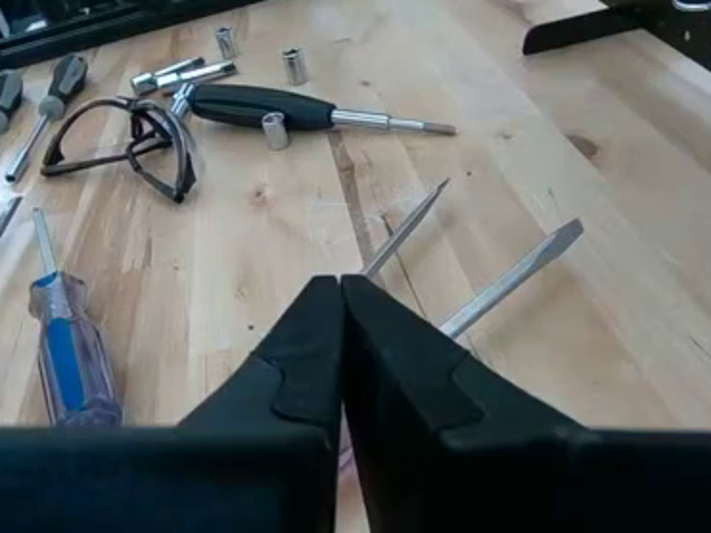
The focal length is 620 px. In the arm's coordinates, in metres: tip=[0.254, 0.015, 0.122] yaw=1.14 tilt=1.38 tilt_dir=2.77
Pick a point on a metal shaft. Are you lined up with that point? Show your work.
Metal shaft: pixel (16, 171)
Going straight down, the gripper lands: below the image
Offset right in the image ≈ -0.257 m
Offset up in the image ≈ 0.331 m
Image right, in the arm's axes = (cos(yaw), sin(yaw)) = (cos(1.14), sin(1.14)) = (0.418, 0.909)
Image up, in the arm's axes = (-sin(yaw), cos(yaw)) = (-0.909, 0.418)
Move = offset right × image right + offset up × image up = -0.257 × (0.418, 0.909) + 0.331 × (-0.909, 0.418) = (-0.408, -0.095) m
New position = tip + move = (0.254, 0.015) + (-0.408, -0.095) = (-0.154, -0.080) m
Distance to move = √((-0.408)² + (-0.095)²) = 0.419 m
Lined up (within 0.02 m)? 0.419 ≥ 0.02, so no
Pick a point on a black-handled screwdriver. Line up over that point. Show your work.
Black-handled screwdriver: pixel (236, 104)
Going straight down, the gripper lands: below the image
Offset right in the image ≈ -0.072 m
Offset up in the image ≈ 0.328 m
Image right, in the arm's axes = (cos(yaw), sin(yaw)) = (cos(1.14), sin(1.14)) = (0.418, 0.909)
Image up, in the arm's axes = (-sin(yaw), cos(yaw)) = (-0.909, 0.418)
Move = offset right × image right + offset up × image up = -0.072 × (0.418, 0.909) + 0.328 × (-0.909, 0.418) = (-0.328, 0.072) m
New position = tip + move = (0.254, 0.015) + (-0.328, 0.072) = (-0.074, 0.087) m
Distance to move = √((-0.328)² + 0.072²) = 0.336 m
Lined up before the move (within 0.02 m)? 0.336 ≥ 0.02, so no
